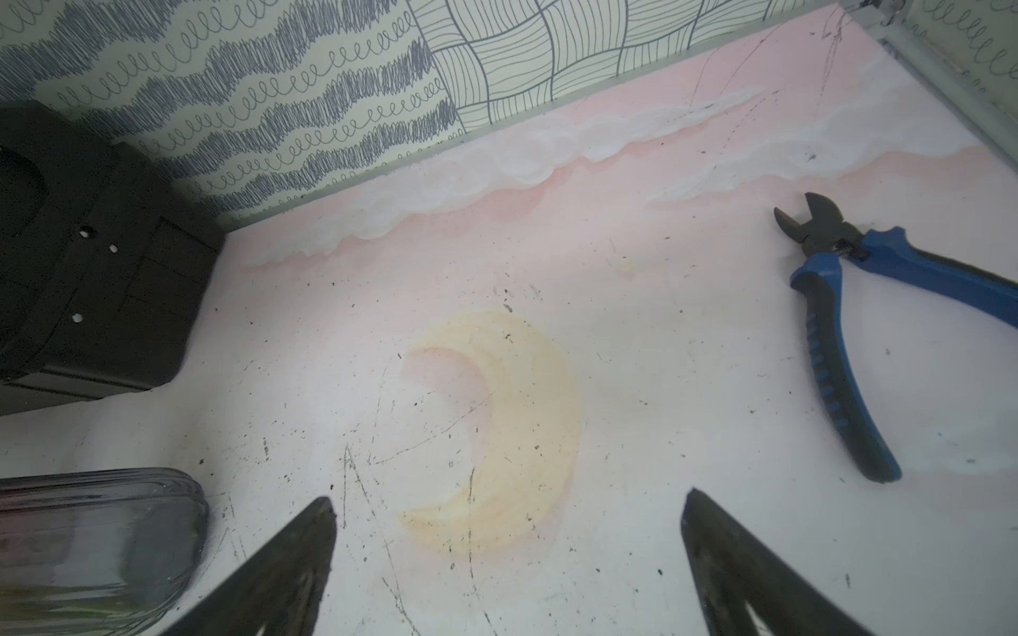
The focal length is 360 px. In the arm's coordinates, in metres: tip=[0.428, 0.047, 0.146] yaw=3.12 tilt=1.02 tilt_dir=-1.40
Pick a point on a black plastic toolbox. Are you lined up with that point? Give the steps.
Black plastic toolbox: pixel (107, 248)
Where the gripper would land if lowered vertically: (573, 523)
Offset right in the picture ≈ -0.371 m
Offset up in the picture ≈ 0.192 m
Picture right, in the arm's axes = (cos(yaw), sin(yaw)) = (cos(3.12), sin(3.12)) = (-1.000, 0.022)
Picture up, in the arm's axes = (-sin(yaw), cos(yaw)) = (-0.022, -1.000)
Move = offset right * picture right + offset up * picture up = -0.371 * (-1.000, 0.022) + 0.192 * (-0.022, -1.000) = (0.367, -0.200) m
Target = tip + move = (0.428, 0.047) + (0.367, -0.200) = (0.795, -0.153) m
Distance to move = sqrt(0.367^2 + (-0.200)^2) = 0.418 m
Lined up (within 0.02 m)? 0.418 >= 0.02, so no
